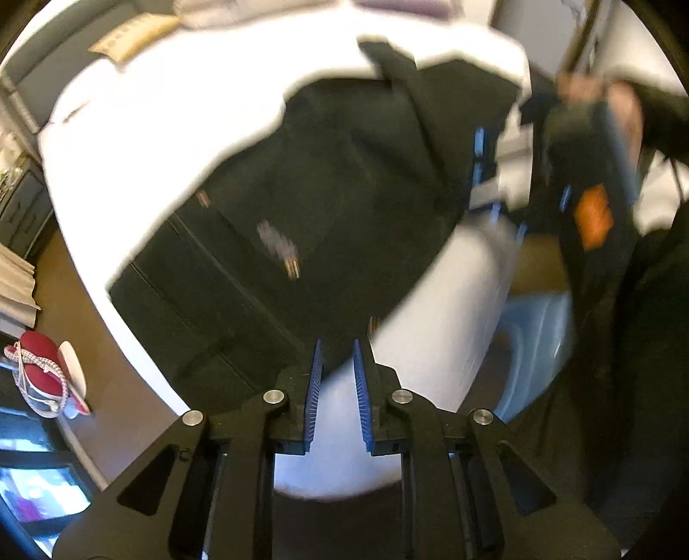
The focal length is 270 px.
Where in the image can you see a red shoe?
(38, 371)

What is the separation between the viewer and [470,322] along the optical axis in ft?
0.636

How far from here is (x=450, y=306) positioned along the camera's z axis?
197 millimetres

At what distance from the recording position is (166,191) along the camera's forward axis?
0.249 m

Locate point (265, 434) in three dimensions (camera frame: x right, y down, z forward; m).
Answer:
(-0.020, 0.041, 0.062)

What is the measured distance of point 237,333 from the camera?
18.9 centimetres

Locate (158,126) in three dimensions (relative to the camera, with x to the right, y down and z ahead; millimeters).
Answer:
(-311, -267, 323)

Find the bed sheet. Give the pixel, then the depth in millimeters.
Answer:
(181, 142), 286 millimeters

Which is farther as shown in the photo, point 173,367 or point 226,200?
point 226,200

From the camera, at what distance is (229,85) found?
350 mm

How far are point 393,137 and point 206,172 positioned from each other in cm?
21.0

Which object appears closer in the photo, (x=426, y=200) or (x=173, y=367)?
(x=173, y=367)

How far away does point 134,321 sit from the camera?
19.2 centimetres

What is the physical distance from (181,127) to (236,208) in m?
0.230

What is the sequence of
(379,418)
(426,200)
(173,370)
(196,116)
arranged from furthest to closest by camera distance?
(196,116)
(426,200)
(173,370)
(379,418)

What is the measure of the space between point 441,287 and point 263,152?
0.228 meters

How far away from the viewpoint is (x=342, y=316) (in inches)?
7.71

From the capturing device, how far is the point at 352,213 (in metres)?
0.229

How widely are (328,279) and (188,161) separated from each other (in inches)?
9.34
